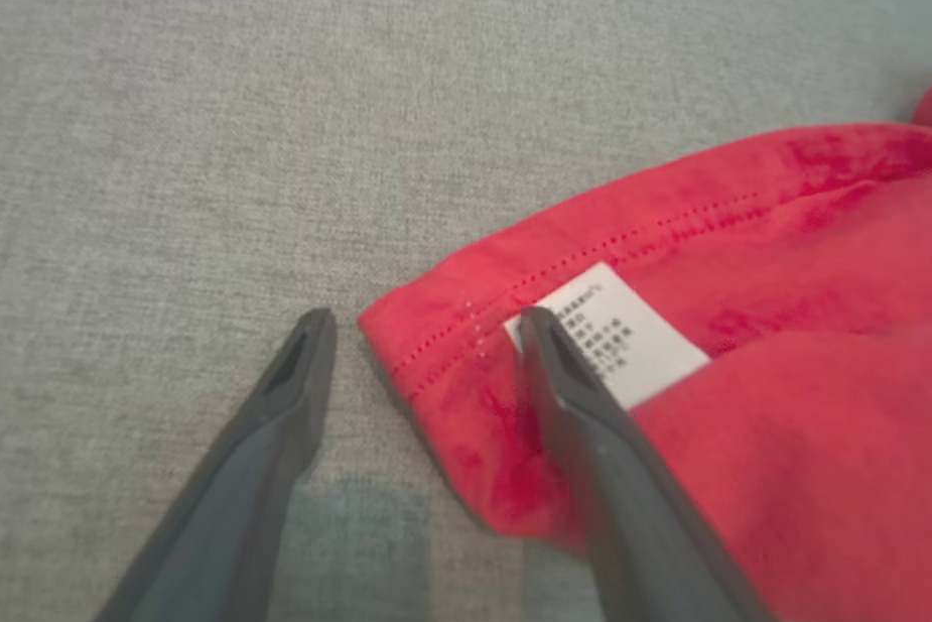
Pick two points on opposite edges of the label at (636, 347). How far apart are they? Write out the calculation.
True size ≈ 2.9 cm
Edge pixels: (577, 276), (668, 386)
Size in the image = √((668 − 577)² + (386 − 276)²) = 143 px
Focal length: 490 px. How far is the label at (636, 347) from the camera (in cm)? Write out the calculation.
Depth = focal length × true size ÷ size in the image = 490 × 2.9 ÷ 143 = 9.9 cm
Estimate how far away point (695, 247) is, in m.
0.119
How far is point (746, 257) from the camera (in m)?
0.117
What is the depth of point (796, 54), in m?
0.172
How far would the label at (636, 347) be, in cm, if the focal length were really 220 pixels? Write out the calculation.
Depth = focal length × true size ÷ size in the image = 220 × 2.9 ÷ 143 = 4.5 cm
